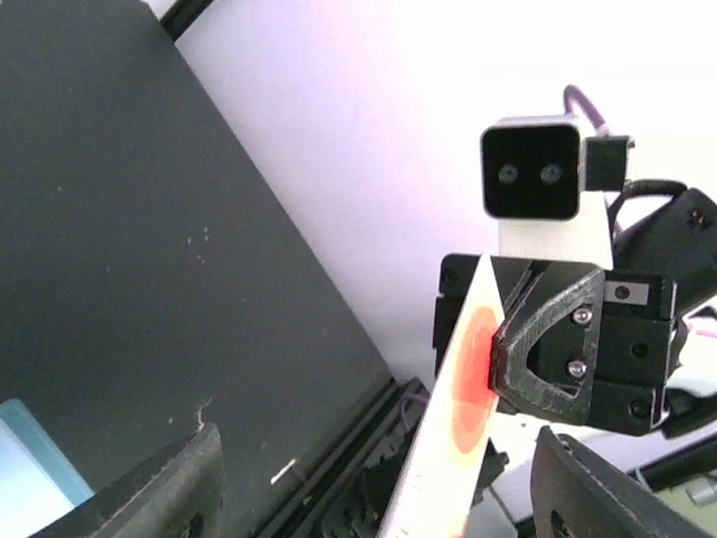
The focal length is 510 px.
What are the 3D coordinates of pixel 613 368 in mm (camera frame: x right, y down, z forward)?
(106, 41, 209)

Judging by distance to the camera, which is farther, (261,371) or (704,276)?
(261,371)

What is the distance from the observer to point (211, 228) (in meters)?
0.60

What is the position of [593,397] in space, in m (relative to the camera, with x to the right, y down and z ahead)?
(0.097, 0.053, 0.206)

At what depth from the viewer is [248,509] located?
408 mm

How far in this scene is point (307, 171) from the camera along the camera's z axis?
0.85 m

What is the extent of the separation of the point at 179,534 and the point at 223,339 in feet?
1.45

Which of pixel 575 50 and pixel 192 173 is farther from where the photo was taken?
pixel 575 50

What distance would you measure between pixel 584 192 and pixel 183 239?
43.4 cm

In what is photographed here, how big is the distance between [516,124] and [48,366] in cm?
32.9

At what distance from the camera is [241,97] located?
87.7cm

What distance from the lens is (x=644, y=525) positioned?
0.192ft

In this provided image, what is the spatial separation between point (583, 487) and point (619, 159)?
17.4 cm

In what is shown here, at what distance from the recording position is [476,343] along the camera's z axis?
0.14 m

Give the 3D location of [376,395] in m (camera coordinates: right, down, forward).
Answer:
(0.024, 0.172, 0.696)

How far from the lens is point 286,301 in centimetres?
64.1

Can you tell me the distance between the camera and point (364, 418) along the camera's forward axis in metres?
0.64

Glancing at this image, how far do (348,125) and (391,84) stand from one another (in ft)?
0.30

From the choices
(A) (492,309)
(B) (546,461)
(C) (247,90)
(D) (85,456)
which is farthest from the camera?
(C) (247,90)

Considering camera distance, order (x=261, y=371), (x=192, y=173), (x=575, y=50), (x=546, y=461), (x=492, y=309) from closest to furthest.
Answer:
(x=546, y=461) < (x=492, y=309) < (x=261, y=371) < (x=192, y=173) < (x=575, y=50)

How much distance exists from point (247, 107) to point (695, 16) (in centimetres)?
66.2

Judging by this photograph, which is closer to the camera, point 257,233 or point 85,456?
point 85,456

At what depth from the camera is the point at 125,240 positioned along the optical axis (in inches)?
18.78
